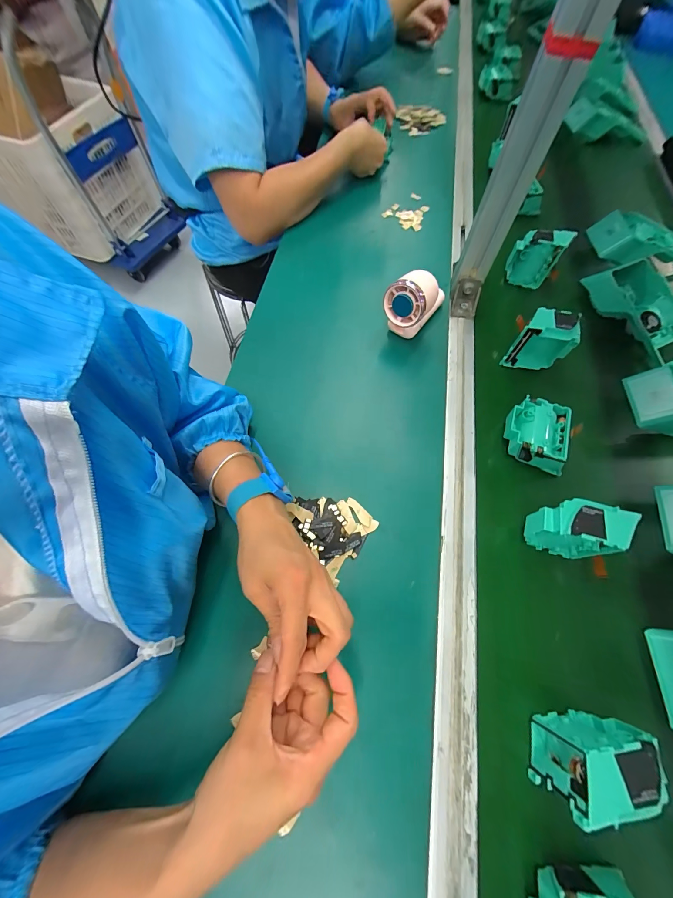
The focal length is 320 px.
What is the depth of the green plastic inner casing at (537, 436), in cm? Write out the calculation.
Opposite edges: (504, 425), (569, 446)
Actual span ≈ 8.5 cm
Span in pixels = √((569 − 504)² + (446 − 425)²) = 68 px
Depth = focal length × actual span / span in pixels = 320 × 8.5 / 68 = 40.0 cm
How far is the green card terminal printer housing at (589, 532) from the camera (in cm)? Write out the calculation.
Opposite edges: (526, 517), (631, 542)
Actual span ≈ 11.4 cm
Span in pixels = √((631 − 526)² + (542 − 517)²) = 108 px
Depth = focal length × actual span / span in pixels = 320 × 11.4 / 108 = 33.8 cm
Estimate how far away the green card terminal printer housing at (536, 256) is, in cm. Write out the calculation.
Opposite edges: (557, 230), (517, 287)
Actual span ≈ 11.2 cm
Span in pixels = √((557 − 517)² + (287 − 230)²) = 70 px
Depth = focal length × actual span / span in pixels = 320 × 11.2 / 70 = 51.2 cm
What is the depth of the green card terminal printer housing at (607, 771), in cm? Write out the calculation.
Opposite edges: (528, 771), (664, 771)
Actual span ≈ 11.0 cm
Span in pixels = 664 − 528 = 136 px
Depth = focal length × actual span / span in pixels = 320 × 11.0 / 136 = 25.9 cm
